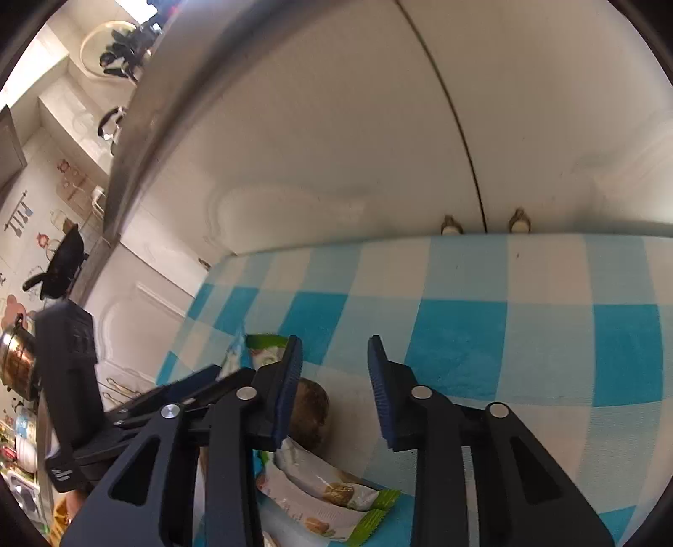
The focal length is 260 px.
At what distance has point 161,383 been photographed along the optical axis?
27.1 centimetres

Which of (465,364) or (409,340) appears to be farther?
(409,340)

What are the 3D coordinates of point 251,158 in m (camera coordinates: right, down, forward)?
(-0.069, -0.095, 0.182)

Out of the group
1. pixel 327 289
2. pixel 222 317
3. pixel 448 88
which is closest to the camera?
pixel 448 88

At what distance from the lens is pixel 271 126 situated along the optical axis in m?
0.150

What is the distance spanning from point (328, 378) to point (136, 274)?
74.4 cm

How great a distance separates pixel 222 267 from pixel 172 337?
54.3 cm

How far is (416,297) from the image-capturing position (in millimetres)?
157

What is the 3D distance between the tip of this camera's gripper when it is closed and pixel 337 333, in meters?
0.044

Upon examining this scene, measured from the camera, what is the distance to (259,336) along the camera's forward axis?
17.7 centimetres

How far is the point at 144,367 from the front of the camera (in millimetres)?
599

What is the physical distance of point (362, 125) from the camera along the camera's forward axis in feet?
0.436

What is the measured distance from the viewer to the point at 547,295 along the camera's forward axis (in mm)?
108

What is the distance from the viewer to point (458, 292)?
14.2 centimetres

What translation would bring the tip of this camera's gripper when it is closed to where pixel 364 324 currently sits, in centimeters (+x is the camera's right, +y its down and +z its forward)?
(1.6, -0.7, 3.7)

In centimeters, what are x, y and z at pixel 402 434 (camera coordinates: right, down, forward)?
(1.9, 4.5, 6.4)

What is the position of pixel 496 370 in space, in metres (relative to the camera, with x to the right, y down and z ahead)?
(0.078, 0.046, 0.106)

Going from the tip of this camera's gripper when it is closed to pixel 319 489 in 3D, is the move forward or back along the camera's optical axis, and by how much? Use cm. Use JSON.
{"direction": "back", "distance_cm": 4.3}

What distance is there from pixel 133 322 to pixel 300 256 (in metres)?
0.679

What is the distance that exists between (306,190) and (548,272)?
0.182 meters

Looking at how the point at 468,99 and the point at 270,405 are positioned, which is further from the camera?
the point at 468,99

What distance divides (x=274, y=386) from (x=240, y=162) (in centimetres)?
17.9

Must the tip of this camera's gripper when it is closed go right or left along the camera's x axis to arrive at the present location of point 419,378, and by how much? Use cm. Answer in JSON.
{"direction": "right", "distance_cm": 4.2}

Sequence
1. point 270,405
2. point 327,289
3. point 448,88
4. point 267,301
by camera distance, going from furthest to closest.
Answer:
point 267,301, point 327,289, point 448,88, point 270,405

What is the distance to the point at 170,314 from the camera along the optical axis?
691 millimetres

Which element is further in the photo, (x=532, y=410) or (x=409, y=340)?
(x=409, y=340)

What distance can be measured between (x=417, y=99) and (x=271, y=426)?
0.156 m
